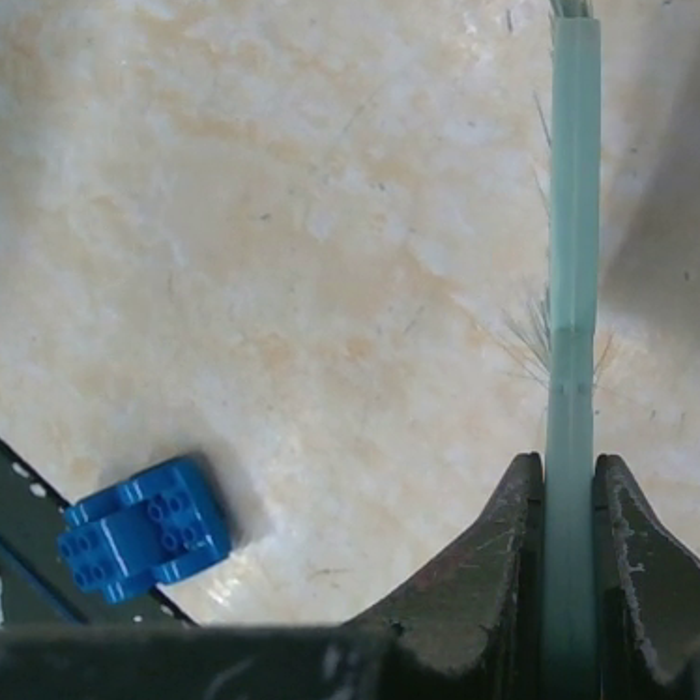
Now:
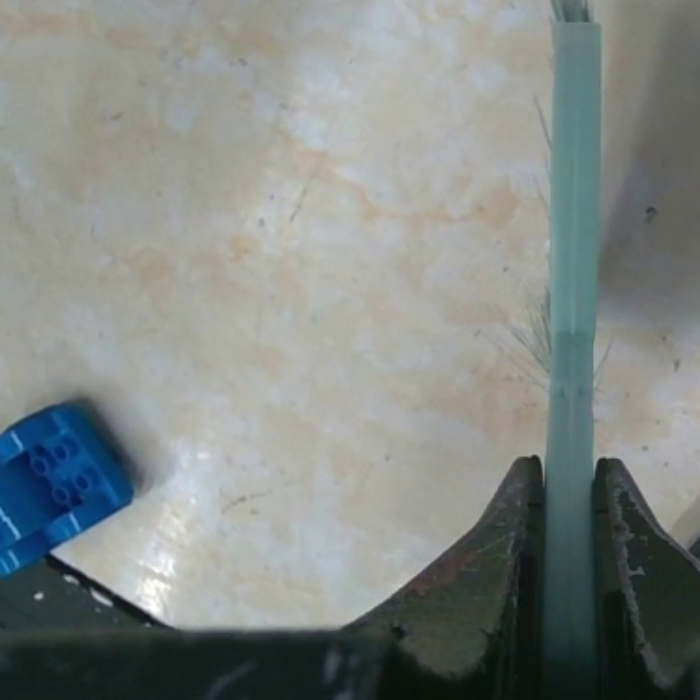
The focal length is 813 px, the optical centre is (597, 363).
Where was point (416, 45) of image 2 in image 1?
[541, 196]
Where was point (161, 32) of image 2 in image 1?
[315, 150]
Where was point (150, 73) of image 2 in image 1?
[300, 184]
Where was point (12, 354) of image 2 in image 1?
[146, 405]
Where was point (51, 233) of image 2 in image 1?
[195, 306]
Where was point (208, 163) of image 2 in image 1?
[339, 270]
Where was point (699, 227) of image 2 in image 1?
out of view
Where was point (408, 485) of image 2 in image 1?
hidden
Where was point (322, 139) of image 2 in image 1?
[444, 266]
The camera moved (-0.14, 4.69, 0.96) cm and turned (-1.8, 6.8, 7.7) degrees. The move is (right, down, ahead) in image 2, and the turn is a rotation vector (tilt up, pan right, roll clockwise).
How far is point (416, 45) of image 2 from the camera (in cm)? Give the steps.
Same point in image 1: (541, 196)
Lens distortion: small
With the camera's turn undone = (541, 196) rotated by (1.8, -6.8, -7.7) degrees = (418, 182)
Shift in y = 182 - 45 = 137 px
Pixels from centre = 182 - 363 = -181 px
Depth = (focal length · move down - pixels from centre · move ahead) / shift = (813 · 4.69 - (-181) · 0.96) / 137 = (3812.97 - (-173.76)) / 137 = 3986.73 / 137 = 29.1 cm
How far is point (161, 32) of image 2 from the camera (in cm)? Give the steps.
Same point in image 1: (315, 150)
Lens distortion: small
With the camera's turn undone = (315, 150) rotated by (1.8, -6.8, -7.7) degrees = (169, 160)
Shift in y = 160 - 32 = 128 px
Pixels from centre = 160 - 363 = -203 px
Depth = (focal length · move down - pixels from centre · move ahead) / shift = (813 · 4.69 - (-203) · 0.96) / 128 = (3812.97 - (-194.88)) / 128 = 4007.85 / 128 = 31.3 cm
